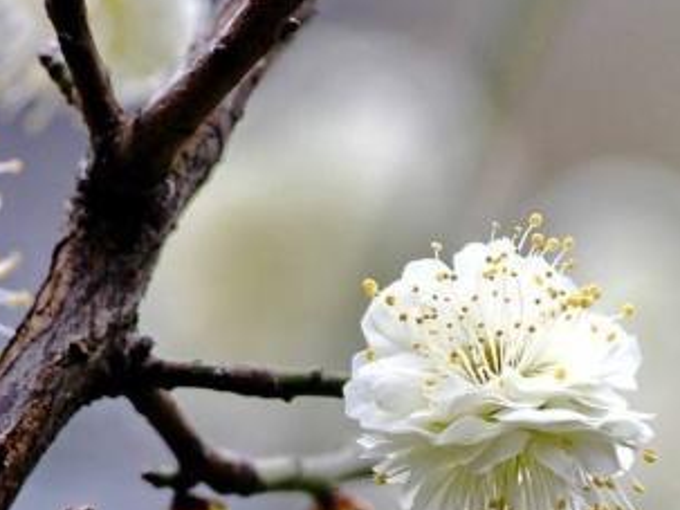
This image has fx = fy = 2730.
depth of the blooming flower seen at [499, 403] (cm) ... 20.8
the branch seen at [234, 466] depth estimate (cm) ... 23.0
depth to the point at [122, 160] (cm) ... 21.0
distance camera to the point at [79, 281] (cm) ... 21.0
